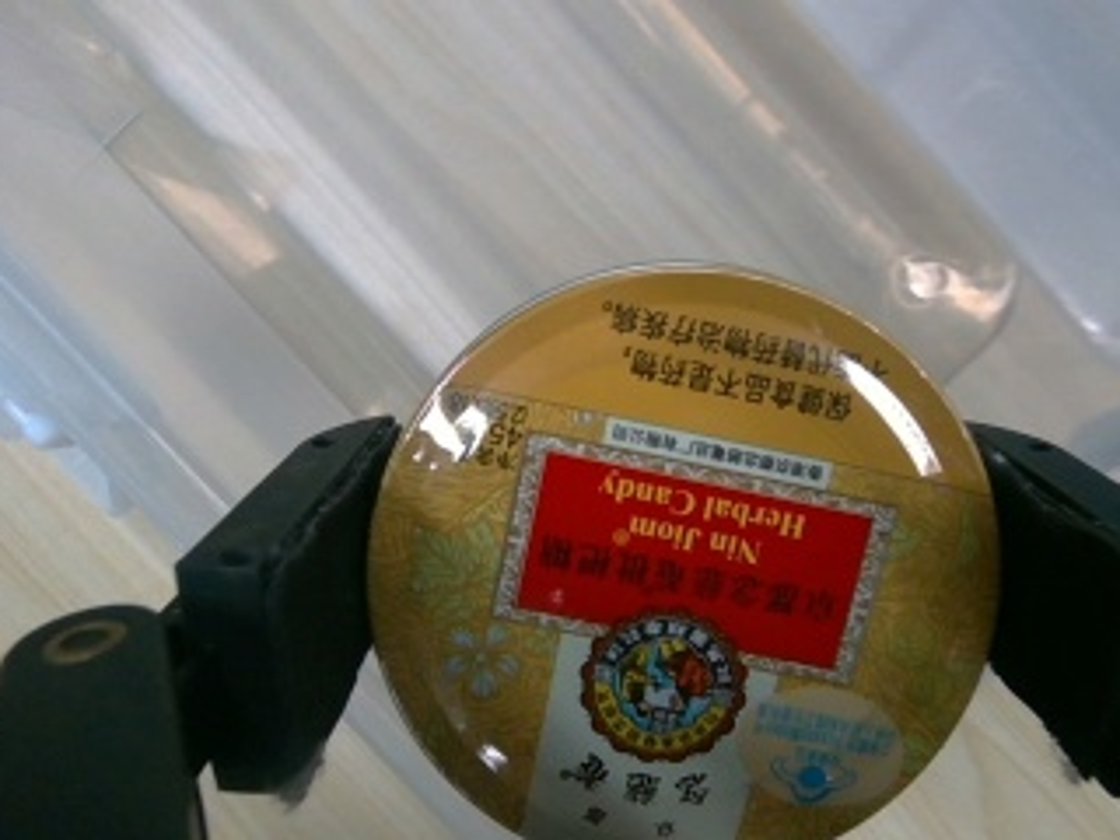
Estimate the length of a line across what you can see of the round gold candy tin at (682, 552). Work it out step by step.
Actual size ~ 6.0 cm
Edges: (372, 552), (995, 552)
Size in pixels = 995 - 372 = 623 px
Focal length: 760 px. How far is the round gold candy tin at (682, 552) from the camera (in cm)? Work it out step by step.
Depth = focal length * actual size / size in pixels = 760 * 6.0 / 623 = 7.3 cm
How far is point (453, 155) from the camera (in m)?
0.215
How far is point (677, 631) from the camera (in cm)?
7.3
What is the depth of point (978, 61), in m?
0.215
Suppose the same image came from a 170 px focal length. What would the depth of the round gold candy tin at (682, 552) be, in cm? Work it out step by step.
Depth = focal length * actual size / size in pixels = 170 * 6.0 / 623 = 1.6 cm
